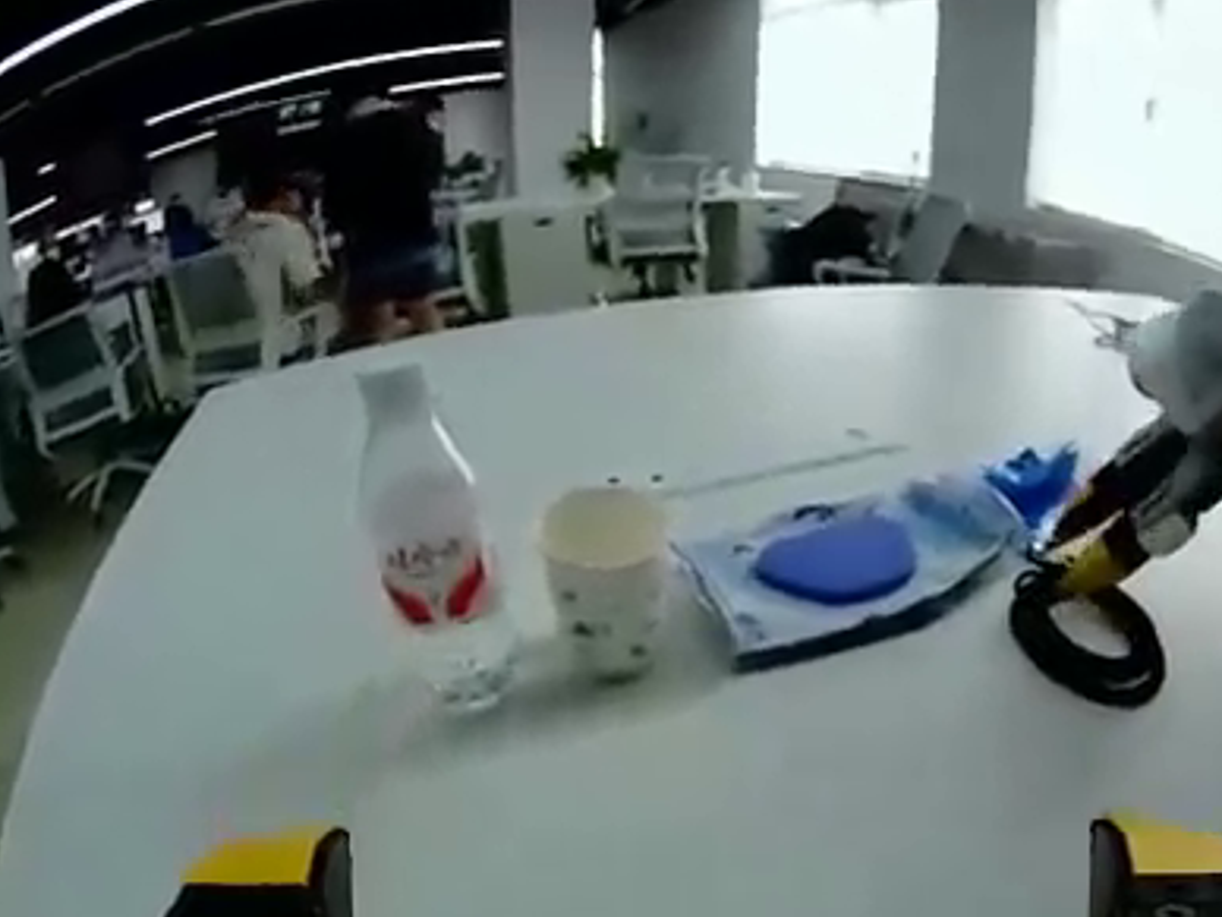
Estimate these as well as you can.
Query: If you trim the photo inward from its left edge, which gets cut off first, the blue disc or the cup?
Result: the cup
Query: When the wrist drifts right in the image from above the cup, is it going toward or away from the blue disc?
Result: toward
